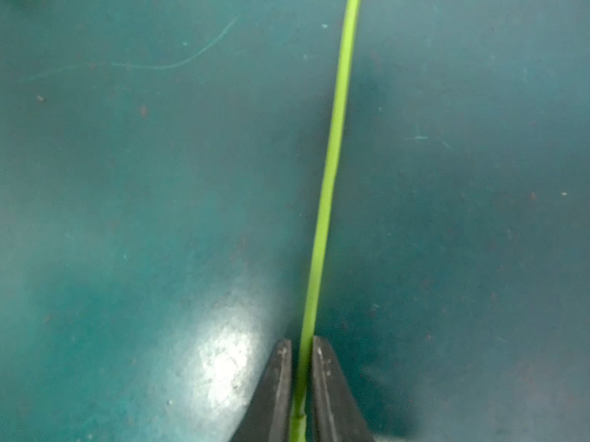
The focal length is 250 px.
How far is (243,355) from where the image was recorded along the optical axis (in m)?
0.10

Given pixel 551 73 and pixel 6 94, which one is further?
pixel 6 94

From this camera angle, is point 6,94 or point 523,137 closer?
point 523,137

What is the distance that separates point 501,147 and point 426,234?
0.04 metres

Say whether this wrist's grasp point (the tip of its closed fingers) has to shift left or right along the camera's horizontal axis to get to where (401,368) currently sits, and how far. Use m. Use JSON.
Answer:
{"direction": "right", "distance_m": 0.042}

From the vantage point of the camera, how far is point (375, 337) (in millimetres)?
100

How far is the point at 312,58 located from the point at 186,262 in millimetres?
102

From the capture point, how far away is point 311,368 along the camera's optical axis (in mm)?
86

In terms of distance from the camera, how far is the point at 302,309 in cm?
10.3

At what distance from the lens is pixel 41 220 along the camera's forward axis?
116 mm

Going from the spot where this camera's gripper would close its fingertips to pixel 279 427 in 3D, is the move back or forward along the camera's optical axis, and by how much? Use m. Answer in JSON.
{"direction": "back", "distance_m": 0.030}

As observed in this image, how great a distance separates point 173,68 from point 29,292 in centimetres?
11.8

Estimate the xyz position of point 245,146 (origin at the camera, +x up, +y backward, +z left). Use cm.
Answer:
(3.1, -11.0, 2.2)

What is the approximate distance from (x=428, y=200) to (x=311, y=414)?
0.08 m

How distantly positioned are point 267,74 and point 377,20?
0.05 metres

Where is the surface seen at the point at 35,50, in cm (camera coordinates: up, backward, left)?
(8.0, -12.2, 13.1)

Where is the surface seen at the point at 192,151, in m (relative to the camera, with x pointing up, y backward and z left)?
(0.030, -0.112, 0.046)

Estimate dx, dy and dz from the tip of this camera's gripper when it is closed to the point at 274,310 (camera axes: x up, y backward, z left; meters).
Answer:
(0.014, -0.008, 0.009)

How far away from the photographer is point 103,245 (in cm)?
11.2

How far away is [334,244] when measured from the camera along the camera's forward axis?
10.4 centimetres

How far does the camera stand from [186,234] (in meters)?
0.11

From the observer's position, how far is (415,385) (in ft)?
0.32

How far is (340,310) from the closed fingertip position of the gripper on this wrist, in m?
0.03

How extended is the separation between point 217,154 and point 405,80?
0.09m
